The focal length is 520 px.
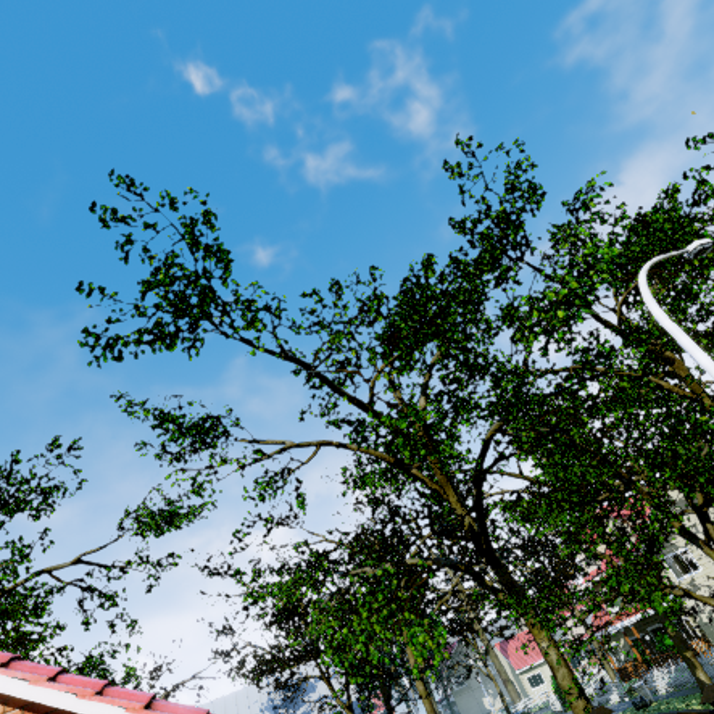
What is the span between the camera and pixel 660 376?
20758mm

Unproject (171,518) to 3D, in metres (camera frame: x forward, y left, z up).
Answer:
(21.79, 7.83, -6.52)

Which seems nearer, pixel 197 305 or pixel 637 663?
pixel 197 305

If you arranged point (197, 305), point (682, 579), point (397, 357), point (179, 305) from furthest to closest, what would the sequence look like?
point (682, 579), point (397, 357), point (179, 305), point (197, 305)

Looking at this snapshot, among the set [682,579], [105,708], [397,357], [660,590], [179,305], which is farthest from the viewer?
[682,579]

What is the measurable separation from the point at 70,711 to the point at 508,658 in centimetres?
7398

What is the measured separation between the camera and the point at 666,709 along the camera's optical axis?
26815 millimetres

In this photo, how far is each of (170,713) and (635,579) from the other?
6797 millimetres

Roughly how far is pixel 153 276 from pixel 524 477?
24.1 metres

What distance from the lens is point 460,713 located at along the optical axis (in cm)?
7905

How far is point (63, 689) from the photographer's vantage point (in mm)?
5031

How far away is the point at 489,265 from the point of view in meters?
14.7

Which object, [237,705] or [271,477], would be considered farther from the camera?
[237,705]

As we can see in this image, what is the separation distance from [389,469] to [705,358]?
473 inches

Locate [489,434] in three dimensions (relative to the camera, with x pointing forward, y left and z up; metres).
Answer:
(13.63, -3.29, -1.84)

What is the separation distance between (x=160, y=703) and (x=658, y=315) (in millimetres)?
9434

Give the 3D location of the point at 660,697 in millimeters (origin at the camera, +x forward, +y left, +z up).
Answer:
(30732, -16000, -17839)

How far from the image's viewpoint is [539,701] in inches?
2524

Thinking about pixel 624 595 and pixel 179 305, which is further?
pixel 179 305

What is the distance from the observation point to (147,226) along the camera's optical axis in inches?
404

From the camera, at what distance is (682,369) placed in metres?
18.9

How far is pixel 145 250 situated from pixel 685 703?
30106mm

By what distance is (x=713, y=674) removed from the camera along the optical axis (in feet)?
92.5
